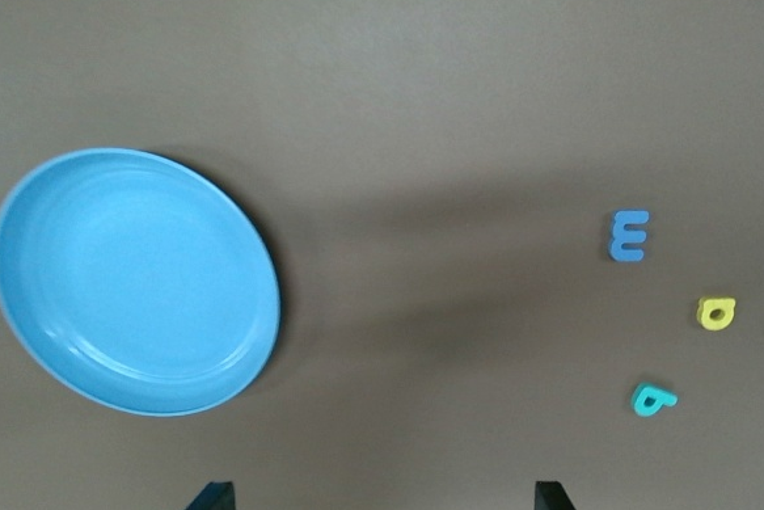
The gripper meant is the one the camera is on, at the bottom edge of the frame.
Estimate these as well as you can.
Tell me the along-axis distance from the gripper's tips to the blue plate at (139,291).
About 21 centimeters.

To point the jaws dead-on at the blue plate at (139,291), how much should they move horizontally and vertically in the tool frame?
20 centimeters to the left; 5 centimeters up.

